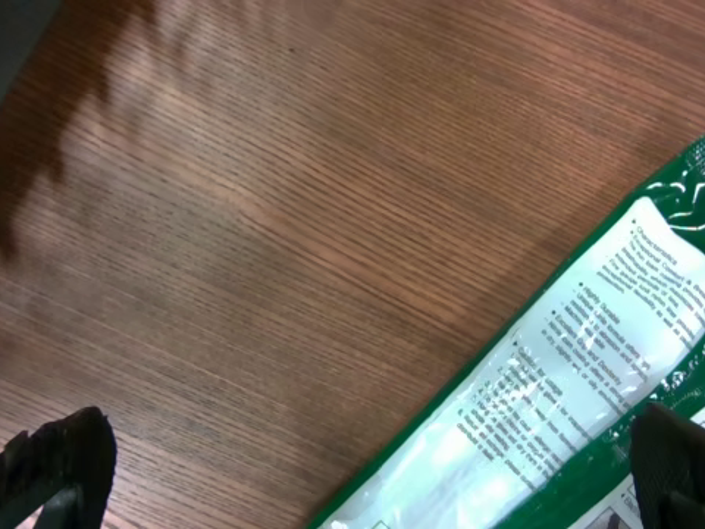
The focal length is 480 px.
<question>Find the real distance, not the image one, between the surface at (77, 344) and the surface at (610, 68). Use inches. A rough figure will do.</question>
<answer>About 10 inches</answer>
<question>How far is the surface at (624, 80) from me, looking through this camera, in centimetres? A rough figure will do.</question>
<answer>About 19 centimetres</answer>
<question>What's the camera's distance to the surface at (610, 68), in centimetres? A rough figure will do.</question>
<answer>About 19 centimetres</answer>
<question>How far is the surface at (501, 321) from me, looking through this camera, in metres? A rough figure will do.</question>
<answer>About 0.19 metres</answer>
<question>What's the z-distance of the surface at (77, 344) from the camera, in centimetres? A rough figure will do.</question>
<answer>About 19 centimetres</answer>
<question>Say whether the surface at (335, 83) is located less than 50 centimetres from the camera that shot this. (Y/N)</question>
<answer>Y</answer>
